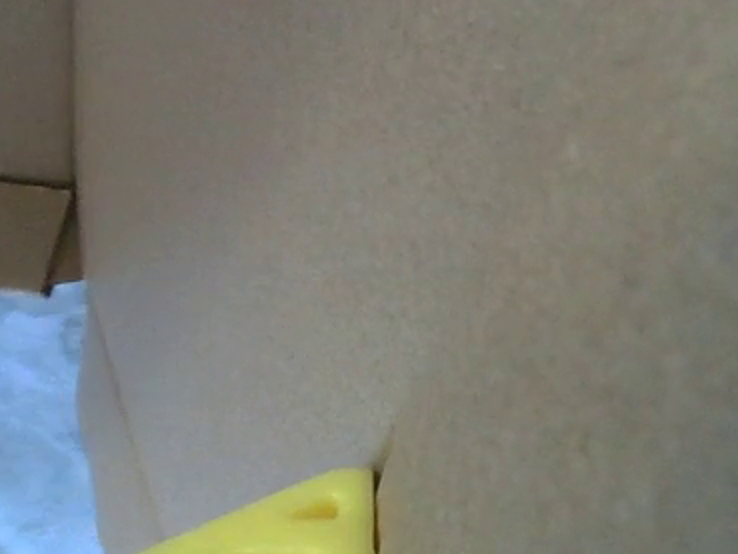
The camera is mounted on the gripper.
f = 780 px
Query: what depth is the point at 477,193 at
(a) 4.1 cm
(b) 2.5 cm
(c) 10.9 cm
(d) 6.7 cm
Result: (d) 6.7 cm
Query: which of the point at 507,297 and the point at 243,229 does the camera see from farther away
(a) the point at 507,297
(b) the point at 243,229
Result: (b) the point at 243,229
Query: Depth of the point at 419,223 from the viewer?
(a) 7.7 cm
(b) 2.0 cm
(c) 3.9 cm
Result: (a) 7.7 cm
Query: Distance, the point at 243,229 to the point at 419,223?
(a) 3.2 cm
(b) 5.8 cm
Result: (b) 5.8 cm
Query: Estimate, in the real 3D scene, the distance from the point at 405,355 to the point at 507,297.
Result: 2.0 cm.
